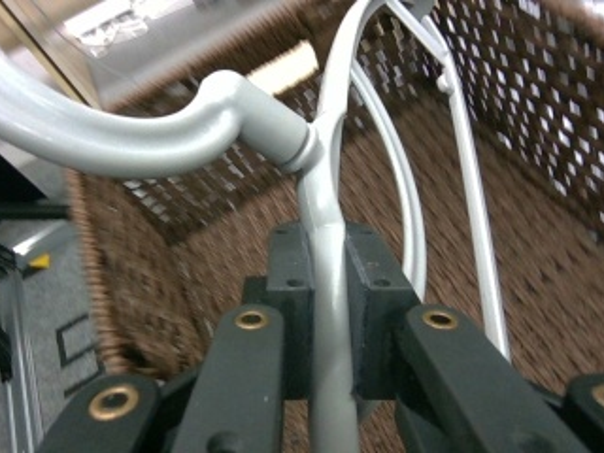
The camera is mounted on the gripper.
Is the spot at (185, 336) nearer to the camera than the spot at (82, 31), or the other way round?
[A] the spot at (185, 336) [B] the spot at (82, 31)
A

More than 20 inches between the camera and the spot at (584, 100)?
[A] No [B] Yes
A

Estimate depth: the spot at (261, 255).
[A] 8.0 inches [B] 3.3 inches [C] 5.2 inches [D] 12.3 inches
D

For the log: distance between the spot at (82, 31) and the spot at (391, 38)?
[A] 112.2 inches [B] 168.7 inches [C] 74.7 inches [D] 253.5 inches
C

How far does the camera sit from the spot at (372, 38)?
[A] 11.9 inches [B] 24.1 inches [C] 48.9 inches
A

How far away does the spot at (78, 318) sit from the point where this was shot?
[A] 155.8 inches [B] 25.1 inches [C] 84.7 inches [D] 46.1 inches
D

